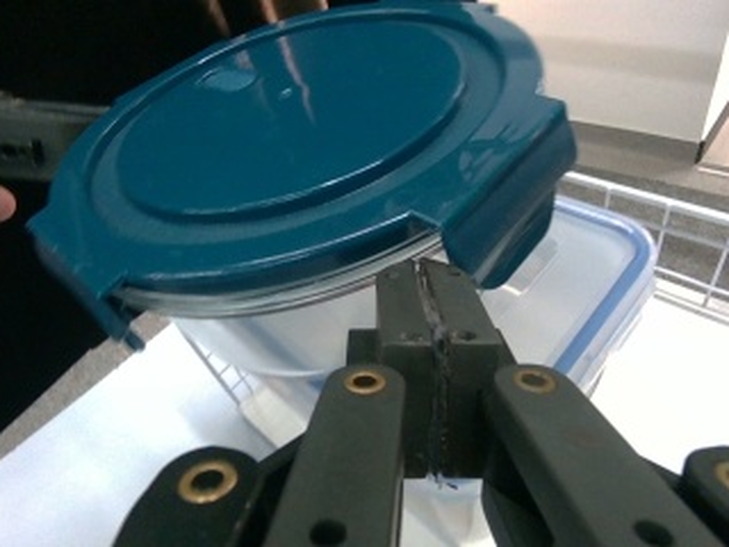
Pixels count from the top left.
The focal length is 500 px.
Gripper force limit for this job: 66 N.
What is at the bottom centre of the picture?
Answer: A black robot gripper.
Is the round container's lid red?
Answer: No, it's dark teal blue.
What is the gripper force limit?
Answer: 66 N
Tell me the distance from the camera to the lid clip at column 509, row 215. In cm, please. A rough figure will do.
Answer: 11 cm
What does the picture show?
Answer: A black gripper is in front of a round container with a teal lid, with a clear, blue-rimmed container and a white wire basket behind it.
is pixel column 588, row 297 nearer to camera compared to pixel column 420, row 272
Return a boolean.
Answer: false
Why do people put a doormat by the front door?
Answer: So people can wipe dirt off their shoes before coming inside.
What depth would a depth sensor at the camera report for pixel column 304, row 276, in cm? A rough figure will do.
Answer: 10 cm
